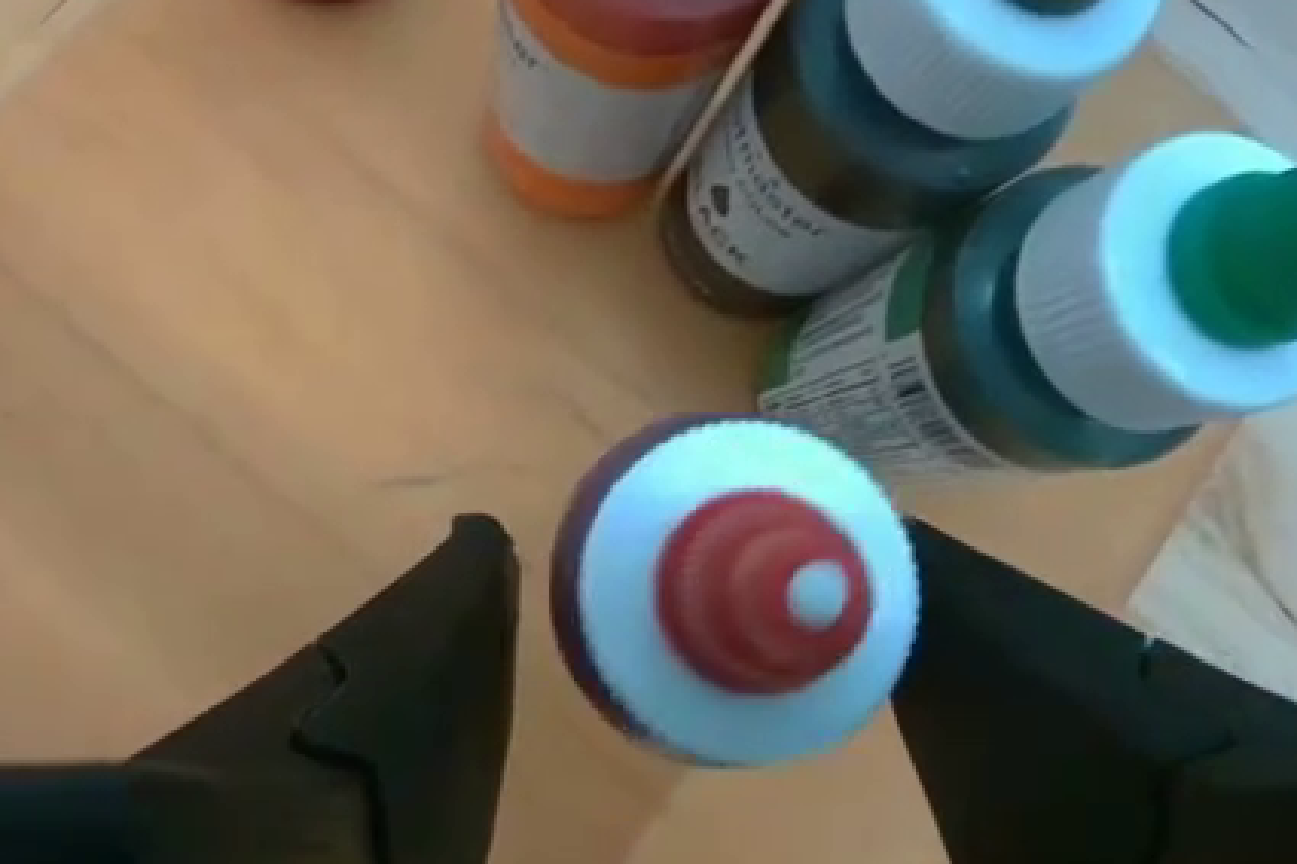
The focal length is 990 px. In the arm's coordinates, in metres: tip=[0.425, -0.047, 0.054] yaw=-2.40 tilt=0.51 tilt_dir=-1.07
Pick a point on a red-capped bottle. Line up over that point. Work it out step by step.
Red-capped bottle: pixel (727, 587)
Spot straight below the gripper: (697, 549)
Offset right in the image ≈ -0.006 m, ignoring height (the point only appears right of the landing spot because of the viewpoint)
Offset up in the image ≈ -0.001 m
Image right, in the arm's axes = (cos(yaw), sin(yaw)) = (cos(-2.40), sin(-2.40)) = (-0.737, -0.675)
Image up, in the arm's axes = (-sin(yaw), cos(yaw)) = (0.675, -0.737)
Move = offset right × image right + offset up × image up = -0.006 × (-0.737, -0.675) + (-0.001) × (0.675, -0.737) = (0.004, 0.005) m
New position = tip + move = (0.425, -0.047) + (0.004, 0.005) = (0.429, -0.042) m
Distance to move = √(0.004² + 0.005²) = 0.006 m
Lined up before moving (within 0.02 m)? 0.006 < 0.02, so yes
